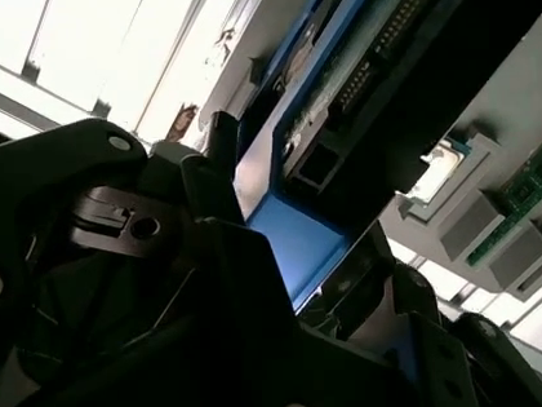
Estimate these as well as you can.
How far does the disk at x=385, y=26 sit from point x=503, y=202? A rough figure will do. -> 19 centimeters
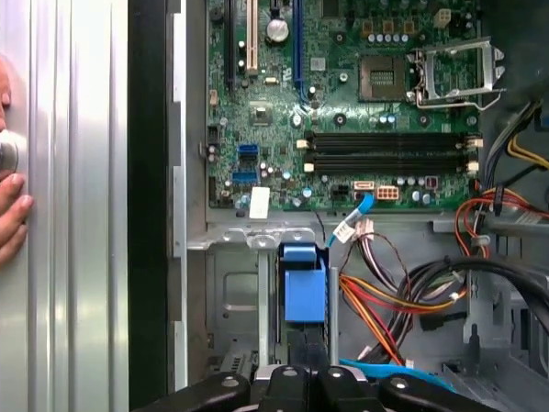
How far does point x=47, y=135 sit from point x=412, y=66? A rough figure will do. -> 35 centimeters
